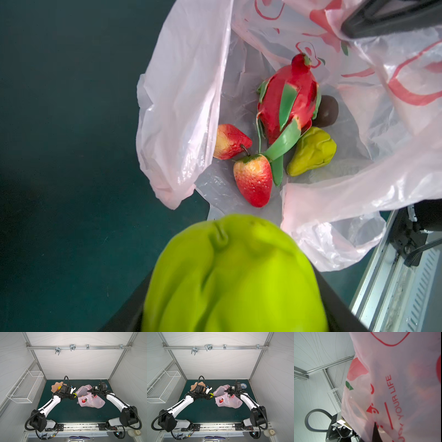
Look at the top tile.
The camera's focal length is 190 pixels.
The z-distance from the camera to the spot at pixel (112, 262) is 23.5 cm.
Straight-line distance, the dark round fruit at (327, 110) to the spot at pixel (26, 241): 45.9 cm.
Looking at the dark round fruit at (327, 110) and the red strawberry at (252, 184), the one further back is the dark round fruit.
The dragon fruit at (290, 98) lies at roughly 25.9 cm from the camera.
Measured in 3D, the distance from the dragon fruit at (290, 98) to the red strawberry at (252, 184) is 12.8 cm.
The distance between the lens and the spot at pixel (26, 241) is 22.2 cm.
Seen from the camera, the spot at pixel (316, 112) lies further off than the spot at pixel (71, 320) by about 8.7 cm.
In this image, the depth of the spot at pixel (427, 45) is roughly 10.8 cm.
